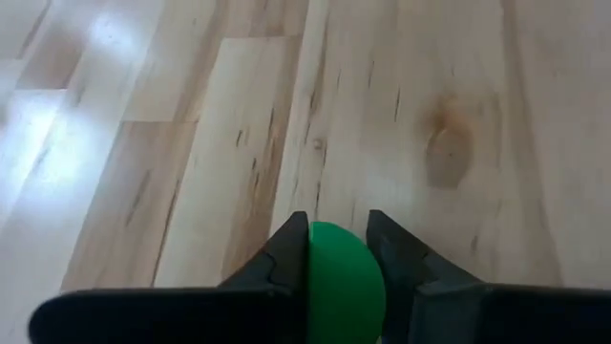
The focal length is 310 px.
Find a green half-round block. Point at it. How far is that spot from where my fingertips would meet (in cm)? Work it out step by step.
Where the fingertips would meet: at (336, 229), depth: about 11.0 cm
Green half-round block: at (347, 302), depth: about 7.5 cm
Ahead = object depth - fingertip depth = 7.5 - 11.0 = -3.5 cm
Right of the fingertips: about 0.0 cm
Down from the fingertips: about 1.2 cm
Straight-line distance = sqrt(ahead^2 + right^2 + down^2) = sqrt((-3.5)^2 + 0.0^2 + 1.2^2) = 3.7 cm
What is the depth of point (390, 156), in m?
0.120
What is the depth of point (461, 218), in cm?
10.8
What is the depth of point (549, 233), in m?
0.101
